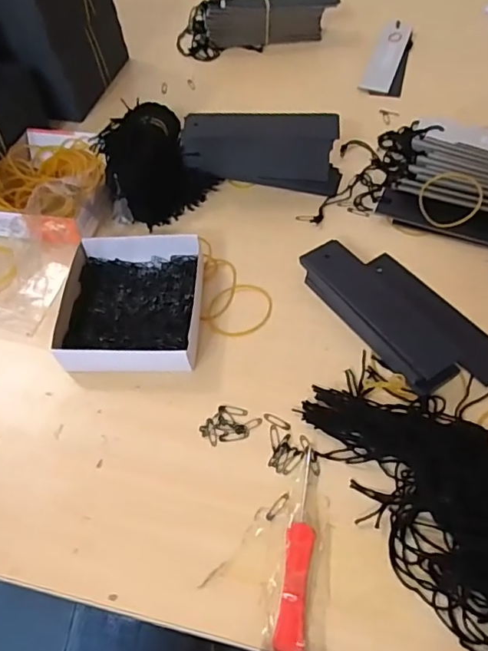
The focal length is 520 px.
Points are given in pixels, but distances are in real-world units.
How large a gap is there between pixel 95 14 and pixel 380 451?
491mm

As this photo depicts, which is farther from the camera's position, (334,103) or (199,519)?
(334,103)

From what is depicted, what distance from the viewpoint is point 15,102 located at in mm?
475

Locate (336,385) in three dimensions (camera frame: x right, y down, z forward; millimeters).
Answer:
(62, 41, 351)

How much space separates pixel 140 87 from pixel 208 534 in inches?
18.77

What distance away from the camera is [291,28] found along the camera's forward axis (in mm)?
586

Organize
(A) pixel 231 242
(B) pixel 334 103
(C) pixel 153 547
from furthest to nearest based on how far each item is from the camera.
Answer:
1. (B) pixel 334 103
2. (A) pixel 231 242
3. (C) pixel 153 547

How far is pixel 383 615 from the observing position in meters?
0.277

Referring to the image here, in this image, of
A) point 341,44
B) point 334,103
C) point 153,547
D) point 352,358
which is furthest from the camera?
point 341,44

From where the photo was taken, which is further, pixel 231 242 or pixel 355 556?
pixel 231 242

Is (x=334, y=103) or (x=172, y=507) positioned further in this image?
(x=334, y=103)

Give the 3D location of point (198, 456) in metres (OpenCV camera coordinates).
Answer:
(-0.029, 0.084, 0.332)

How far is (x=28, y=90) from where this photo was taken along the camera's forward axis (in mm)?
484

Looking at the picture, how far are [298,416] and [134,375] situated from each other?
0.118 meters

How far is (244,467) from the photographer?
325mm

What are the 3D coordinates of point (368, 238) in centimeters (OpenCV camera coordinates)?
(10.1, -7.1, 42.4)

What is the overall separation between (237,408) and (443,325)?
0.489 feet

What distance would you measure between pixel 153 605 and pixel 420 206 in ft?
1.111

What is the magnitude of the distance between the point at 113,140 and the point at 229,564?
0.333 meters

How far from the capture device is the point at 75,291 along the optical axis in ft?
1.306

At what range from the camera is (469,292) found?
1.268ft

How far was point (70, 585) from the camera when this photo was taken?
0.965 feet

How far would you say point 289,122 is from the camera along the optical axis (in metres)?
0.439
